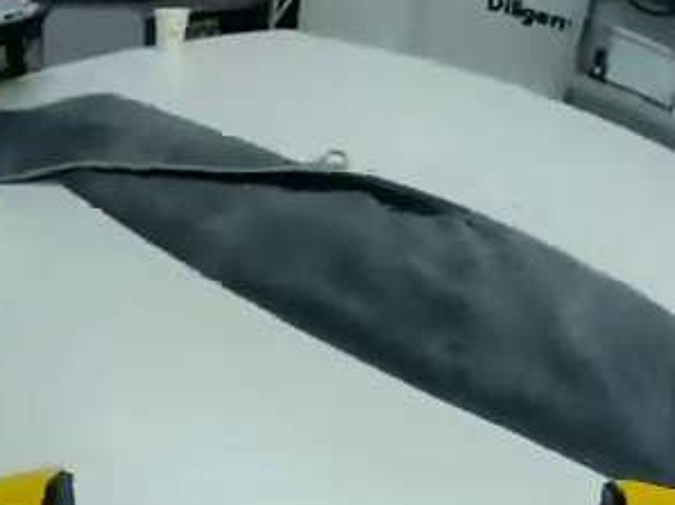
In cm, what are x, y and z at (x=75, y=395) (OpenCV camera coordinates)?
(-12.8, 7.0, 20.3)

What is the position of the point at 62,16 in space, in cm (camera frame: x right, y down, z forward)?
(-146.6, -128.5, 204.7)

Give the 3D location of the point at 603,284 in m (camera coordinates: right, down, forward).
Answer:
(0.202, 0.023, 0.323)

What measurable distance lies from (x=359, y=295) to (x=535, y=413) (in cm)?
12.2

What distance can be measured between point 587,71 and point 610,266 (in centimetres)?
211.8

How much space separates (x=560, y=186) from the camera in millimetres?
514

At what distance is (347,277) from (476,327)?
8.4 cm

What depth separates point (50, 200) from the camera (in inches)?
13.69

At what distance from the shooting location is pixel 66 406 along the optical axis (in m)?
0.196

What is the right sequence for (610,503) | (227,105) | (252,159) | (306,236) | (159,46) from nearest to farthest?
(610,503) → (306,236) → (252,159) → (227,105) → (159,46)

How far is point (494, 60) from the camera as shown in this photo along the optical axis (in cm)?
248.5

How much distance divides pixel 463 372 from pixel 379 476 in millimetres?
79

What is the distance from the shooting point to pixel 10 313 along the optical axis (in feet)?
0.779

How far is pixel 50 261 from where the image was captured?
283 millimetres

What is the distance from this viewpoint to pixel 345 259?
1.015ft

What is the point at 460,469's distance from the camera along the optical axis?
20.1cm

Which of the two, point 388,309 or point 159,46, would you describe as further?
point 159,46

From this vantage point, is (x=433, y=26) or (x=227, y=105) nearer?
(x=227, y=105)

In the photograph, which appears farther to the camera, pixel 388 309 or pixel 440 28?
pixel 440 28

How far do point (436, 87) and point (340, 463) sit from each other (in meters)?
0.775

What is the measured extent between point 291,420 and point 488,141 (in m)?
0.508

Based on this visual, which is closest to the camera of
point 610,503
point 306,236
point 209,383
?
point 610,503

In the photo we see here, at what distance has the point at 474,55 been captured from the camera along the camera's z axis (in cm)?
252.8
